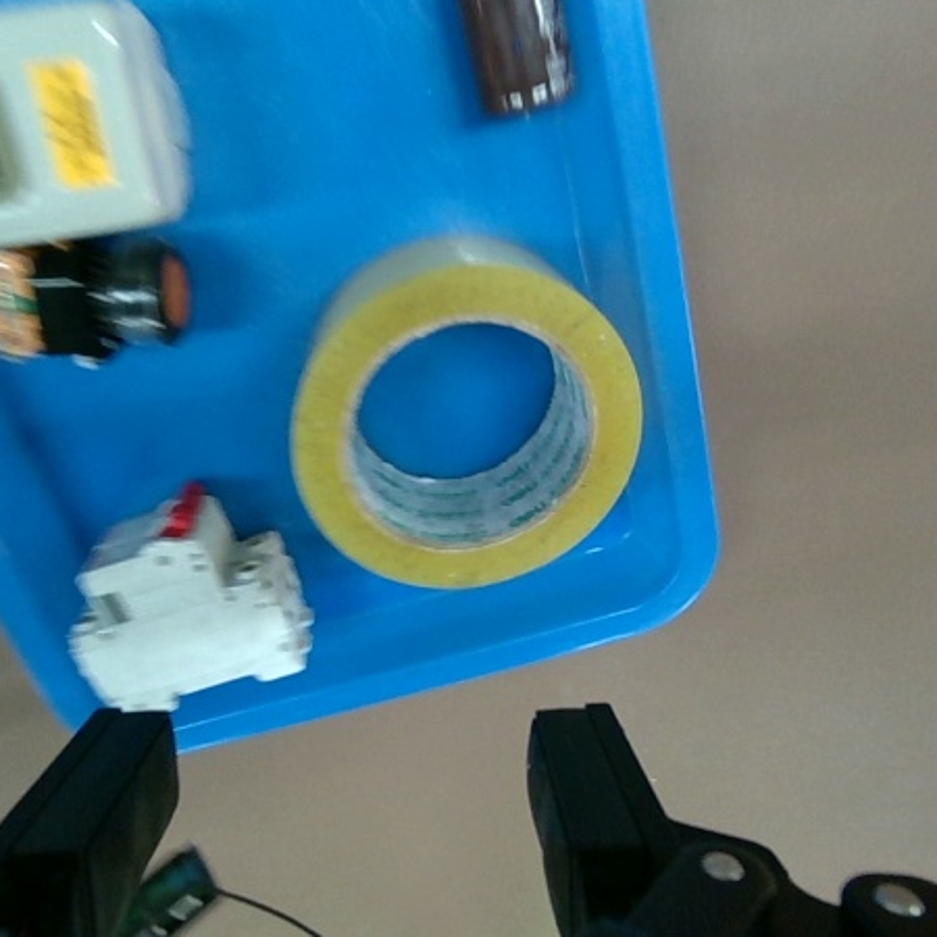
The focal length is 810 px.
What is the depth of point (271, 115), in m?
0.248
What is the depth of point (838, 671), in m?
0.355
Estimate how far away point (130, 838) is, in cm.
12.9
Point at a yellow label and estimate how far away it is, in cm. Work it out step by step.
Position in the image: (61, 82)
Edge pixels: (44, 130), (99, 117)
Span in pixels = sqrt((99 - 44)**2 + (130 - 117)**2) = 57 px
Real span ~ 1.4 cm
Distance = focal length * real span / span in pixels = 810 * 1.4 / 57 = 19.9 cm
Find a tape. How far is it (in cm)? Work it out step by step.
Position in the image: (477, 529)
Edge pixels: (309, 364), (629, 471)
Span in pixels = sqrt((629 - 309)**2 + (471 - 364)**2) = 337 px
Real span ~ 10.8 cm
Distance = focal length * real span / span in pixels = 810 * 10.8 / 337 = 26.0 cm
